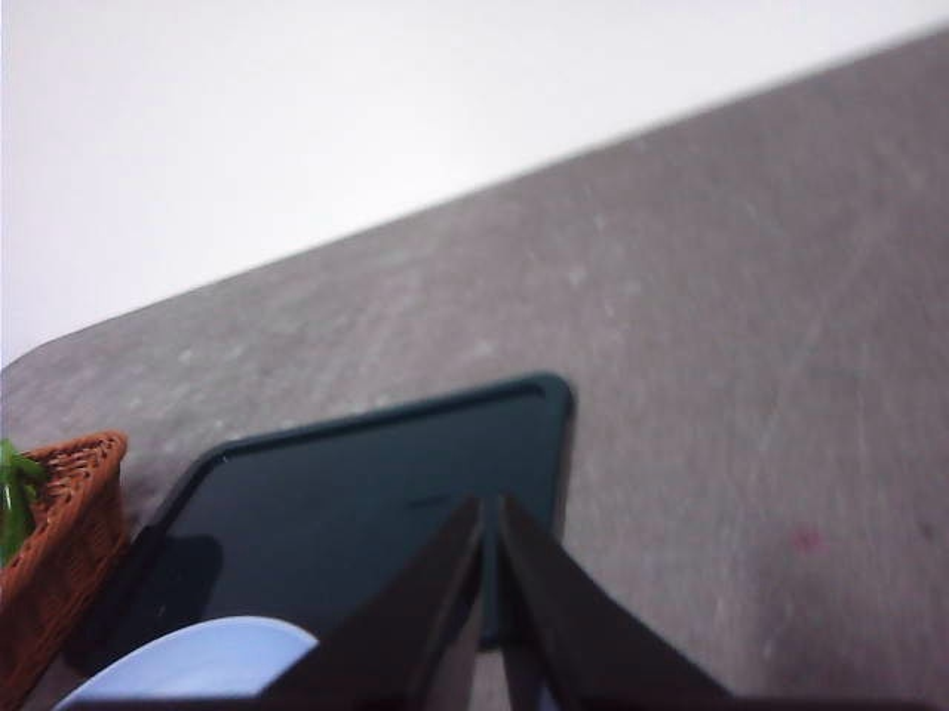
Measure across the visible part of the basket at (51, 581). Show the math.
Actual span ≈ 13.8 cm
Opposite edges: (37, 677), (90, 435)
Apparent span = √((90 − 37)² + (677 − 435)²) = 248 px
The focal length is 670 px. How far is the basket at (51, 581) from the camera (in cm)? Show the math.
Depth = focal length × actual span ÷ apparent span = 670 × 13.8 ÷ 248 = 37.3 cm
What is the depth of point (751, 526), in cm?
25.3
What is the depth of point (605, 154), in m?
0.662
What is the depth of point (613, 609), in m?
0.082
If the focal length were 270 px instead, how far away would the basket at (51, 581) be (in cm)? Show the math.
Depth = focal length × actual span ÷ apparent span = 270 × 13.8 ÷ 248 = 15.0 cm
